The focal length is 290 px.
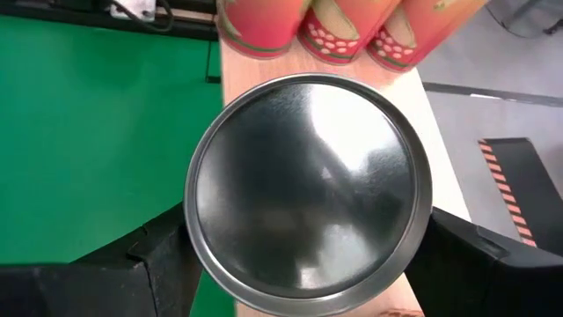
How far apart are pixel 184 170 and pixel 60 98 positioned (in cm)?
16.0

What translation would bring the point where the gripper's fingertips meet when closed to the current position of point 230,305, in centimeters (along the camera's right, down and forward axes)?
(-6.1, 13.2, 18.3)

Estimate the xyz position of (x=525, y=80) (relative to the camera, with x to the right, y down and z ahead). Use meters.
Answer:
(1.920, -0.606, 2.217)

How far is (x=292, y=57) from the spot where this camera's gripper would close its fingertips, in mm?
173

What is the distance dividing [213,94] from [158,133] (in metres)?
0.09

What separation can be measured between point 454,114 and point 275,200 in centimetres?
207.3

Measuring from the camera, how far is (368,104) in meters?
0.08

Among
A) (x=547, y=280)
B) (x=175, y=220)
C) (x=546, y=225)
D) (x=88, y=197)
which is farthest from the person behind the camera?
(x=546, y=225)

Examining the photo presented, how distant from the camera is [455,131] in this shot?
5.716ft

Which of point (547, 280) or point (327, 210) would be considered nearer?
point (547, 280)

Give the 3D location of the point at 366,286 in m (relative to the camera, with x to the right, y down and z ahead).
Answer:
(0.024, 0.036, 0.079)

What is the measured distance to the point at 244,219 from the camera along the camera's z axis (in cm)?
8.0

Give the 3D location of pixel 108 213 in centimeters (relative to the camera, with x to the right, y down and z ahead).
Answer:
(-17.5, 5.7, 29.1)

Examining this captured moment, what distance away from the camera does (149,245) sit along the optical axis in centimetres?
6.6

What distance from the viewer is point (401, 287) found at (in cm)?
19.5

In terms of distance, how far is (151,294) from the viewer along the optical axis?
6.3 cm

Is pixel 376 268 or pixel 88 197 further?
pixel 88 197

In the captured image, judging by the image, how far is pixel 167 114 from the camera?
350mm

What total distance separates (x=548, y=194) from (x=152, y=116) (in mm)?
2300

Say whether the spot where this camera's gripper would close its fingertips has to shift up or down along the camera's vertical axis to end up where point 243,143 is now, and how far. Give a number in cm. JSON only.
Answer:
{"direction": "up", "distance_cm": 2.3}

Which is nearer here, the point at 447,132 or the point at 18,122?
the point at 18,122

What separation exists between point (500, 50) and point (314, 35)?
9.200 ft

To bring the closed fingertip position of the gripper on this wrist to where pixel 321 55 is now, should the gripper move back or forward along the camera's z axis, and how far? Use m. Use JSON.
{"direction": "forward", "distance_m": 0.140}

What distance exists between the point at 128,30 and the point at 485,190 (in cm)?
187.4

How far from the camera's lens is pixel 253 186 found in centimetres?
8.0

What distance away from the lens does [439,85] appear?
73.98 inches

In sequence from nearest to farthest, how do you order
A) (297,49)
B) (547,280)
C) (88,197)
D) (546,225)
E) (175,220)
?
(547,280), (175,220), (297,49), (88,197), (546,225)
